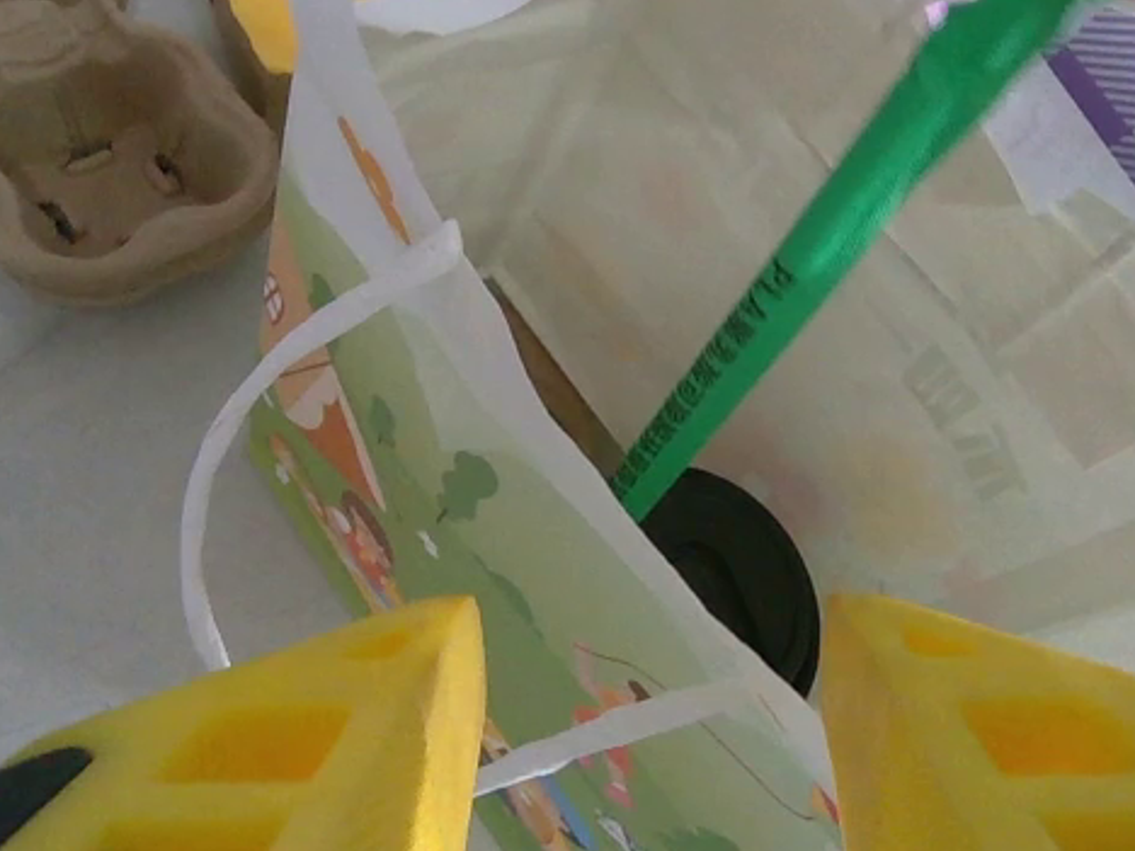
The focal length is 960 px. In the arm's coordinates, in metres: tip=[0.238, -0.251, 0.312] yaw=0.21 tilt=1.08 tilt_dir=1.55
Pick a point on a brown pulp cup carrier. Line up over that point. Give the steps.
Brown pulp cup carrier: at (93, 151)
Spot straight below the gripper: (320, 833)
Error right in the image ≈ -0.133 m
Error up in the image ≈ 0.239 m
Image right, in the arm's axes = (cos(yaw), sin(yaw)) = (cos(0.21), sin(0.21)) = (0.978, 0.208)
Image up, in the arm's axes = (-sin(yaw), cos(yaw)) = (-0.208, 0.978)
Move = error right × image right + error up × image up = -0.133 × (0.978, 0.208) + 0.239 × (-0.208, 0.978) = (-0.180, 0.206) m
New position = tip + move = (0.238, -0.251) + (-0.180, 0.206) = (0.058, -0.045) m
Length of the move = √((-0.180)² + 0.206²) = 0.274 m
Lined up before moving (within 0.02 m)? 0.274 ≥ 0.02, so no
